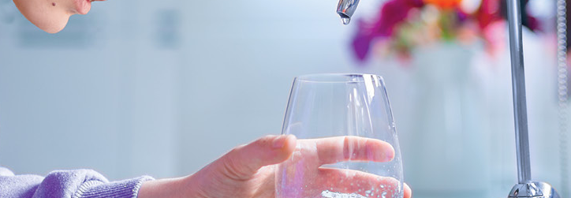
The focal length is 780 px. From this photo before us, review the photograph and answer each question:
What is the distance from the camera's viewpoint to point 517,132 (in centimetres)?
61

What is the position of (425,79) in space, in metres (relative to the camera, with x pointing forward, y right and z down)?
(1.69, 0.31, -0.04)

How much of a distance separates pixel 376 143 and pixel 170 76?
1978mm

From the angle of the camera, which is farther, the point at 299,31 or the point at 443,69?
the point at 299,31

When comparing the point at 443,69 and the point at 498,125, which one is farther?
the point at 498,125

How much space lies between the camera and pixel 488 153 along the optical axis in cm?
206

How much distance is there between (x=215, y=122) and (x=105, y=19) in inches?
18.2

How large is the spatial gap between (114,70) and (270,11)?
515mm

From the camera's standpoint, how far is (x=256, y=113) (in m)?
2.49

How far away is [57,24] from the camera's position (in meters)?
0.84

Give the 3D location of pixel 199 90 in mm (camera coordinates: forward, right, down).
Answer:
(2508, -269, -28)

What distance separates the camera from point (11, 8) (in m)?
2.48

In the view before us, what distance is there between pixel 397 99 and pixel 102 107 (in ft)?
2.98

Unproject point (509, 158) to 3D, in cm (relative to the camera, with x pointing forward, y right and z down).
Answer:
(206, 60, 16)

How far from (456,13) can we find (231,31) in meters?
1.01

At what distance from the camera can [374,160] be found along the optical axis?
1.84 feet

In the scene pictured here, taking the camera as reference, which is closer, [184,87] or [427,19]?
[427,19]

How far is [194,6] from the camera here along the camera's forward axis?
2492mm

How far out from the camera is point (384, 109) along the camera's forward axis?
22.8 inches

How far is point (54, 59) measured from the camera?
248 centimetres

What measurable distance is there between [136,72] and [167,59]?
0.10 meters
